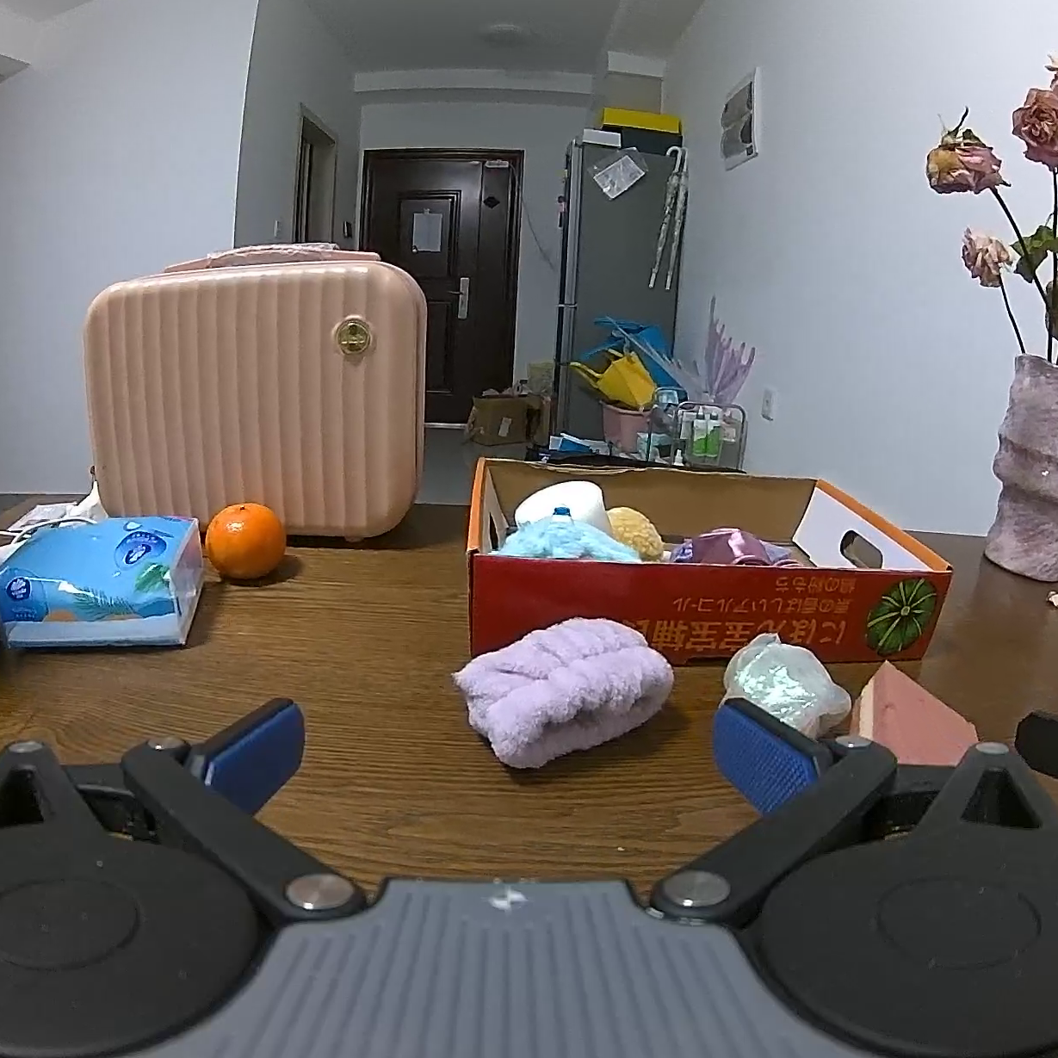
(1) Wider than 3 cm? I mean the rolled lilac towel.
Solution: Yes
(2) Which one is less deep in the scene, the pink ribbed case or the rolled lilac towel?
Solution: rolled lilac towel
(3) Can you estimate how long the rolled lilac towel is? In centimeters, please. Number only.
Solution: 9.7
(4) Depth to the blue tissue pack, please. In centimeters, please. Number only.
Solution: 34.1
